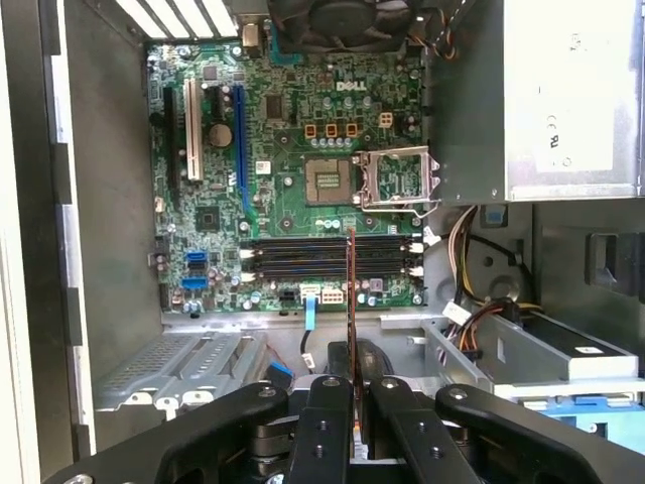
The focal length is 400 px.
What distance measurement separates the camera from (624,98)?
218 mm

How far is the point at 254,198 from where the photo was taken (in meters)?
0.350

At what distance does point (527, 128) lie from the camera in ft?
0.718

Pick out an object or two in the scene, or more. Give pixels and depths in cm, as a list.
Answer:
- supply box (569,91): 21.7 cm

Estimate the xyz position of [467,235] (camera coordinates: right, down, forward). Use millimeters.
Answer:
(131, -10, 362)

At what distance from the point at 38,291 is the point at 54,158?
0.230 feet

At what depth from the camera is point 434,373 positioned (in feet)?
1.133

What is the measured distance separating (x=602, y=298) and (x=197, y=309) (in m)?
0.318

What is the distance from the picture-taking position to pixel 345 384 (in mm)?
117

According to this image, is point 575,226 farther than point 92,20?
Yes

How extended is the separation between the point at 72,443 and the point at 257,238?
202mm

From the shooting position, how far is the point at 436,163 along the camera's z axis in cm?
33.1

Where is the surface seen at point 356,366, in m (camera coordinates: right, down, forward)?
(0.013, 0.046, 0.153)

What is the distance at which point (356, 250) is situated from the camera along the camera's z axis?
1.172 feet

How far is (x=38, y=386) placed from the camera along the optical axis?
0.210 meters

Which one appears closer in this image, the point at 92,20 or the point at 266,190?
the point at 92,20

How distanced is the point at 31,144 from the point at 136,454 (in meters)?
0.189

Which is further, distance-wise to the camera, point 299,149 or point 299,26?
point 299,149
